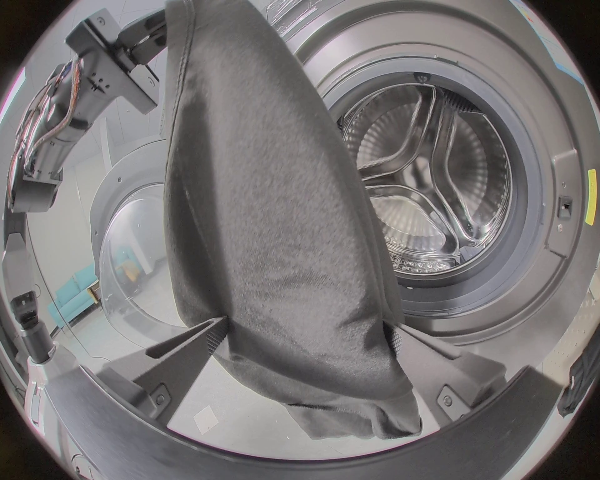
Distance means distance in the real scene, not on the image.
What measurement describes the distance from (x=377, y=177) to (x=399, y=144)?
0.369 ft

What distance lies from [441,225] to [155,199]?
0.647 metres

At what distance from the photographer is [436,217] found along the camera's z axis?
357 mm

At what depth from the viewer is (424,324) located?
0.630 feet

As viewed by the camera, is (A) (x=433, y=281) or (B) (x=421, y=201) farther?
(B) (x=421, y=201)

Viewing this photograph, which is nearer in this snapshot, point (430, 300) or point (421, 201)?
point (430, 300)

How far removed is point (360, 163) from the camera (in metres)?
0.446

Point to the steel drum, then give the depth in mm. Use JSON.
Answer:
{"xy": [431, 187], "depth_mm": 333}

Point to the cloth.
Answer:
[269,219]

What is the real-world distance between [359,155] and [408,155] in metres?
0.145

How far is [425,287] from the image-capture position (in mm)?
221

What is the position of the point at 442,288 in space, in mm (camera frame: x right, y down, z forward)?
(212, 74, 189)

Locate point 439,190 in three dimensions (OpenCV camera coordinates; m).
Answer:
(0.347, -0.123, 0.321)

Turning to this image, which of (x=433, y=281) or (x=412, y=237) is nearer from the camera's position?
(x=433, y=281)

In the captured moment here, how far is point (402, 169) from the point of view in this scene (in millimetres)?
368

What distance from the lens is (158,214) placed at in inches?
8.75

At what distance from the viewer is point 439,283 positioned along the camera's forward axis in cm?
20.9

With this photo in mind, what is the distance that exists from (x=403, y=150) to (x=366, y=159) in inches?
4.47

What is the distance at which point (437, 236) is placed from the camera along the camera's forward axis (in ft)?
1.221
